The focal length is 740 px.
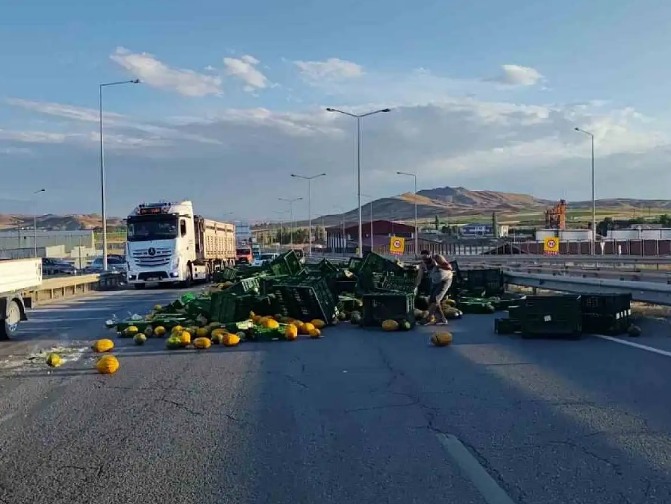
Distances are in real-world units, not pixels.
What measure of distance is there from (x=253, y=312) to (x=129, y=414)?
7.95m

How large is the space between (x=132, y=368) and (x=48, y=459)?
4426 mm

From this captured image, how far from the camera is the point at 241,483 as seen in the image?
5242 millimetres

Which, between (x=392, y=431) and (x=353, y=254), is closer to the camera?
(x=392, y=431)

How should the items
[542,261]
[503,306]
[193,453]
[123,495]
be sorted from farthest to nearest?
[542,261] → [503,306] → [193,453] → [123,495]

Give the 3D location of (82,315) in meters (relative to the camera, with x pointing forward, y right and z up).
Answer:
(19.05, -6.58, -1.65)

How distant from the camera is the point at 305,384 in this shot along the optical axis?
8961 millimetres

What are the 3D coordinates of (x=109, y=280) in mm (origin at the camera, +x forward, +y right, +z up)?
(36407, -11198, -1401)

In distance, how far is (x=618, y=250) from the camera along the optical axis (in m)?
57.4

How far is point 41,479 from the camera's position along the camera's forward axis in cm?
530

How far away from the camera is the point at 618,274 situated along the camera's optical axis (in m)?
21.2

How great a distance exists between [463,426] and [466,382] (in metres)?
2.12

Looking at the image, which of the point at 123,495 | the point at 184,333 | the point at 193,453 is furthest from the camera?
the point at 184,333

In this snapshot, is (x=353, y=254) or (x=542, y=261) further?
(x=353, y=254)

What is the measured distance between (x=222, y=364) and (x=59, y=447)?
4.41m

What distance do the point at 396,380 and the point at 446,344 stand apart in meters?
3.12

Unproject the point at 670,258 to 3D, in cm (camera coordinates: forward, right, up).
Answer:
(3463, 1510, -31)

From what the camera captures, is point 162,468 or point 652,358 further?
point 652,358

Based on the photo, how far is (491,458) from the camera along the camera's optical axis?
585 cm

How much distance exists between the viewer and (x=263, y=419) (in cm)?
715

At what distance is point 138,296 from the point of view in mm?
27451

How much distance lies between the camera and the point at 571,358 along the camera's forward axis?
10.6m

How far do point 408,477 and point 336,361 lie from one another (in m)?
5.33
